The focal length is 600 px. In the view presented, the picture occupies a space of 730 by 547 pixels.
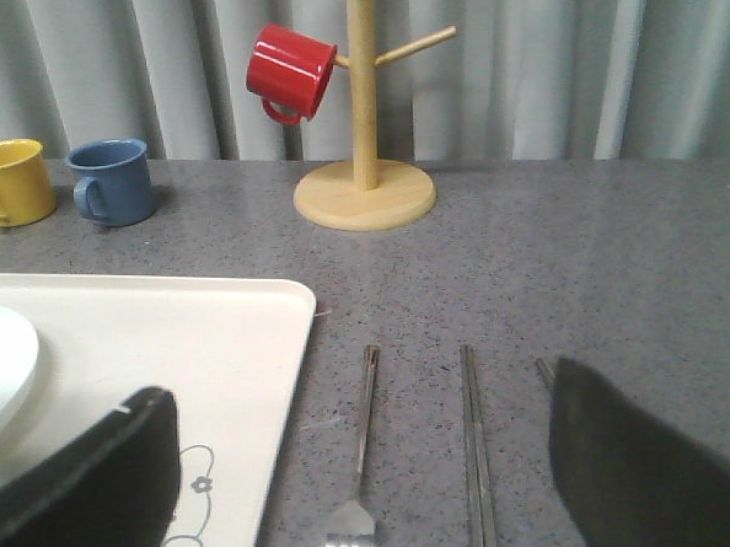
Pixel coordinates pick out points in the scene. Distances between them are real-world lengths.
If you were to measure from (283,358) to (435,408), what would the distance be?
0.113 m

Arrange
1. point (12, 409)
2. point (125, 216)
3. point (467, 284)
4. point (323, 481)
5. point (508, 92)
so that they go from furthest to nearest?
1. point (508, 92)
2. point (125, 216)
3. point (467, 284)
4. point (12, 409)
5. point (323, 481)

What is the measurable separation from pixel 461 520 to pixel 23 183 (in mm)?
525

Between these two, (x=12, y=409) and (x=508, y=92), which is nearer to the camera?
(x=12, y=409)

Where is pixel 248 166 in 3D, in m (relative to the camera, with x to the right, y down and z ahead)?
(-0.139, -0.128, 0.718)

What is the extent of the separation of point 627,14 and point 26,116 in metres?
0.710

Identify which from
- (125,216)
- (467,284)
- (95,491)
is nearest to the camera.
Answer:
(95,491)

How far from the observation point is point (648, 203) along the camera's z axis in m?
0.604

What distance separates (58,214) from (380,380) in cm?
41.7

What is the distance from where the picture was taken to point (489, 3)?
637mm

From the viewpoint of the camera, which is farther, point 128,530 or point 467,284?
point 467,284

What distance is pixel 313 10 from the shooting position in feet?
2.152

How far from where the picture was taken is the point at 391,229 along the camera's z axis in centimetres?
57.9

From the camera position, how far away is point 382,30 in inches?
26.27

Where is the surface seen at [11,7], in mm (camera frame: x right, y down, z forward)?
(-407, -306, 690)

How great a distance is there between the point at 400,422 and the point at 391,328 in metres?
0.091

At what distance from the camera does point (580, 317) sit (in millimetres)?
459

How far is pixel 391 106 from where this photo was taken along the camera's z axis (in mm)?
709

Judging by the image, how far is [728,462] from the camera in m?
0.083

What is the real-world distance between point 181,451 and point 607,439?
0.315 metres

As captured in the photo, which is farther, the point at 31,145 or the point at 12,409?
the point at 31,145

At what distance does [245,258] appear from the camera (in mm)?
542

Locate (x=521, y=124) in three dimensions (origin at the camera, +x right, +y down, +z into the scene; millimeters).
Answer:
(179, -170, 692)
